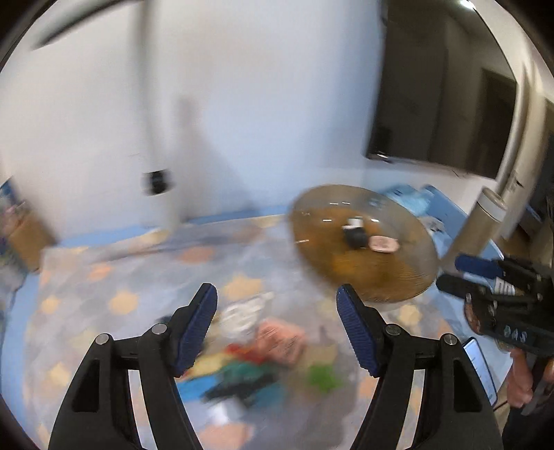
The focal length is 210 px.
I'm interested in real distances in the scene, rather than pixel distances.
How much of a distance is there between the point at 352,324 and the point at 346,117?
39.5 centimetres

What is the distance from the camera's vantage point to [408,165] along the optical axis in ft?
1.617

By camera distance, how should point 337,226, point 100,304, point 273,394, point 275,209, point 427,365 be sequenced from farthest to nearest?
1. point 275,209
2. point 337,226
3. point 100,304
4. point 273,394
5. point 427,365

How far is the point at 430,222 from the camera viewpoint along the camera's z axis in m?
0.429

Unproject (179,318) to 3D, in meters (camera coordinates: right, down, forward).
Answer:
(-0.040, 0.037, 0.079)

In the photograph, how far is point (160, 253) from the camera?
0.989 feet

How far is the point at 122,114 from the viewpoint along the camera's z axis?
9.23 inches

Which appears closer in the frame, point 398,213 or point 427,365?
point 427,365

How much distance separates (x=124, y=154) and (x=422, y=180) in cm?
78.6

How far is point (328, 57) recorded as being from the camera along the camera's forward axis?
0.874 feet

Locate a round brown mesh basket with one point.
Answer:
[364, 242]

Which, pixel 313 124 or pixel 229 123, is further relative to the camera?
pixel 313 124

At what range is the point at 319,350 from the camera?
23.5 centimetres

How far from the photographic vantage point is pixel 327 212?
39.6cm

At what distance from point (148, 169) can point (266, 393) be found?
37.5cm

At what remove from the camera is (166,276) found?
0.909ft

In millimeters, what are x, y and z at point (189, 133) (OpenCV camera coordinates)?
(-138, -161, 302)

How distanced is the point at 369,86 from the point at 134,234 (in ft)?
1.797
